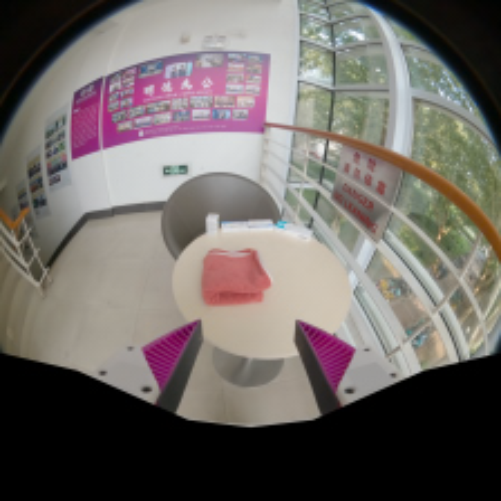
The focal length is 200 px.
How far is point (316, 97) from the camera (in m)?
1.950
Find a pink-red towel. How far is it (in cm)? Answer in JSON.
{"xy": [238, 278], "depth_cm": 52.3}
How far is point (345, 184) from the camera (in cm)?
81.1
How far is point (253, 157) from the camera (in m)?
2.340
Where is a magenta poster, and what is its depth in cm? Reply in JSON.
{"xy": [197, 92], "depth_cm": 167.1}
